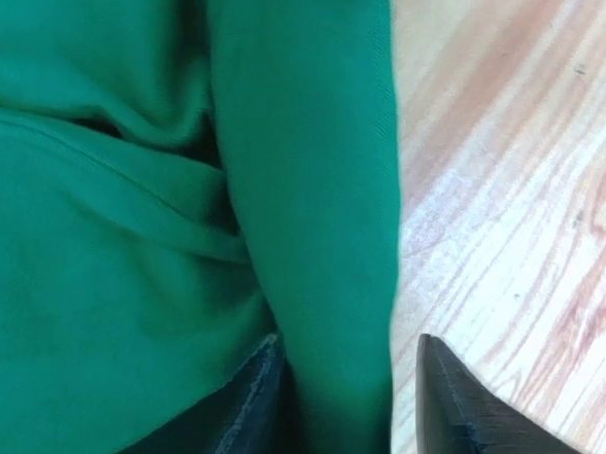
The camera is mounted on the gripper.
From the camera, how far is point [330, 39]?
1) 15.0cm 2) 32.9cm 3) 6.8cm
1
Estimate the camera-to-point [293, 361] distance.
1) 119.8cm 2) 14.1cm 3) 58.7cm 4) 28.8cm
2
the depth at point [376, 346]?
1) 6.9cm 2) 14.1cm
2
